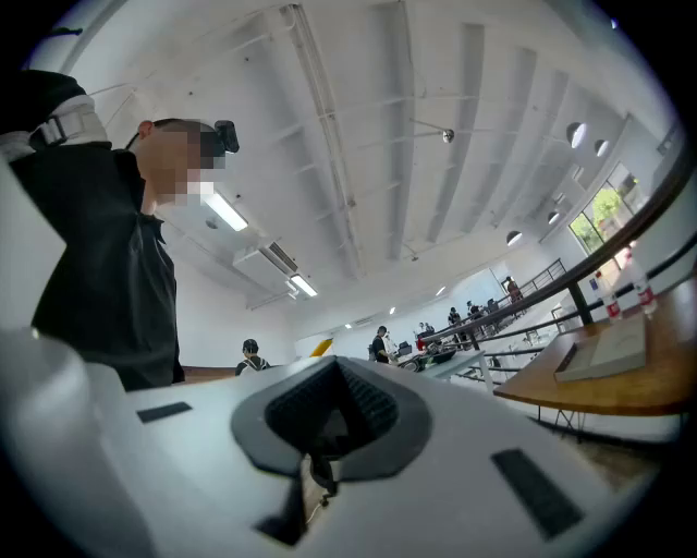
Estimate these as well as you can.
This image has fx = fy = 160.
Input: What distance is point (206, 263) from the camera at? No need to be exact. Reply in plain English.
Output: 2.5 m or so.
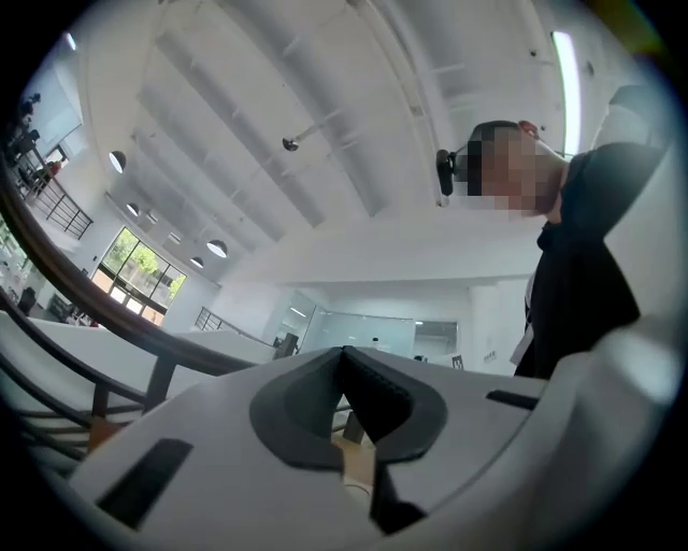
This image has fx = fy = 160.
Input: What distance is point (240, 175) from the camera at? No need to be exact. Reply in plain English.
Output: 2.9 m or so.
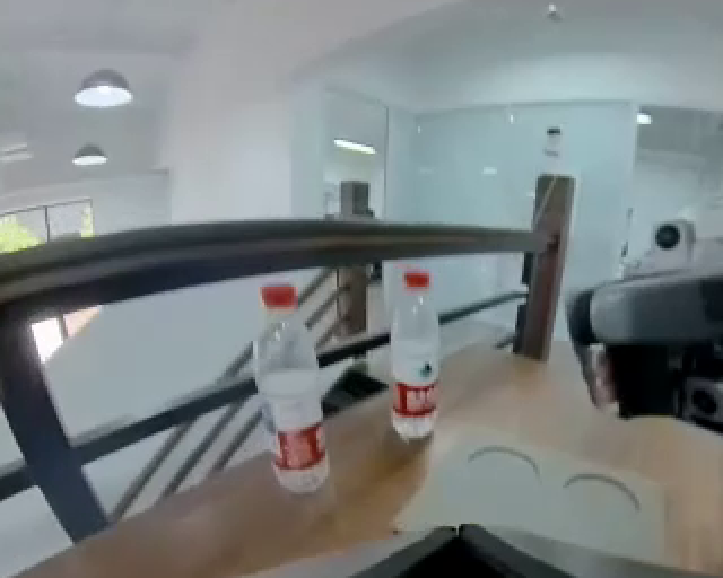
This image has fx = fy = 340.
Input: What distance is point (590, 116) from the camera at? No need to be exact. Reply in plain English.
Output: 2.7 m or so.
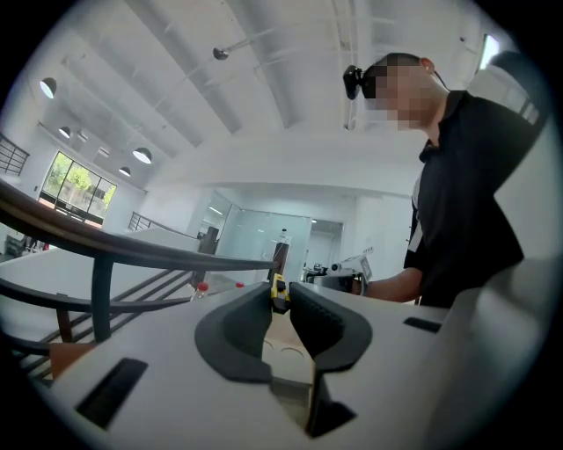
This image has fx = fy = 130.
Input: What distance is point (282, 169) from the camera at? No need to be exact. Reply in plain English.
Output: 2.1 m or so.
